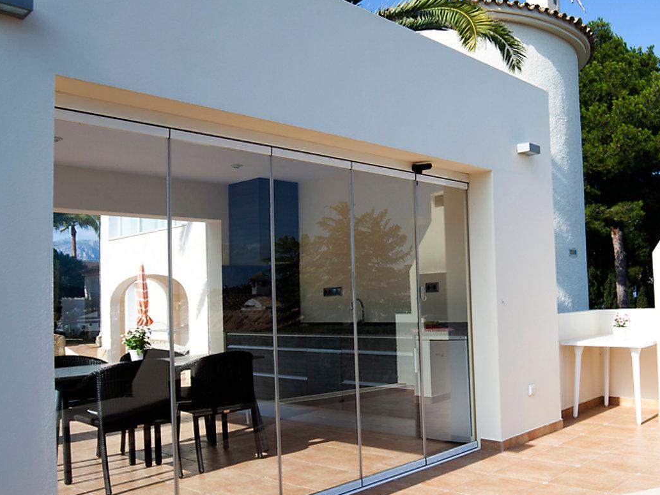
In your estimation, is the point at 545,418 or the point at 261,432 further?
the point at 545,418

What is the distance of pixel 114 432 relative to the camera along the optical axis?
4.77m

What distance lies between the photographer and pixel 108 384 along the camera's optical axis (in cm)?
471

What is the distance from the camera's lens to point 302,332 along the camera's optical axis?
5.49m

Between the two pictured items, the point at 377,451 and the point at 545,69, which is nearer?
the point at 377,451

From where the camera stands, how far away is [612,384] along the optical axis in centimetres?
927

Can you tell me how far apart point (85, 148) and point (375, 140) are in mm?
2264

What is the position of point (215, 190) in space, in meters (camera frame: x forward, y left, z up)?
(5.07, 0.79, 0.41)

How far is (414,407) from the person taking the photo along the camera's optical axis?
6571 millimetres

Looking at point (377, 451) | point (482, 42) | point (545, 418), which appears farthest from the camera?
point (482, 42)

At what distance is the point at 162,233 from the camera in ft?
16.0

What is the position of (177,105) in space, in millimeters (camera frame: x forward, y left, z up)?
(4699, 975, 945)

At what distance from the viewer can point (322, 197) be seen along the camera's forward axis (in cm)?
578

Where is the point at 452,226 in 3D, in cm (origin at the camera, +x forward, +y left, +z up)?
(711, -133, 23)

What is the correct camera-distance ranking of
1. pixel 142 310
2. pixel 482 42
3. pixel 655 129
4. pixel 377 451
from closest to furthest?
pixel 142 310 < pixel 377 451 < pixel 482 42 < pixel 655 129

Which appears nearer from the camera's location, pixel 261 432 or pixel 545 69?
pixel 261 432

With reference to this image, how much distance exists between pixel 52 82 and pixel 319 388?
9.79ft

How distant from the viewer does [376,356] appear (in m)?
6.09

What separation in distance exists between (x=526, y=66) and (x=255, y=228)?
460 inches

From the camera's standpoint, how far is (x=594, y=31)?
1958 cm

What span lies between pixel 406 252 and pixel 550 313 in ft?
8.08

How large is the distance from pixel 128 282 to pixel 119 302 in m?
0.14

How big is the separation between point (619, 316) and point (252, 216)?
20.1 feet
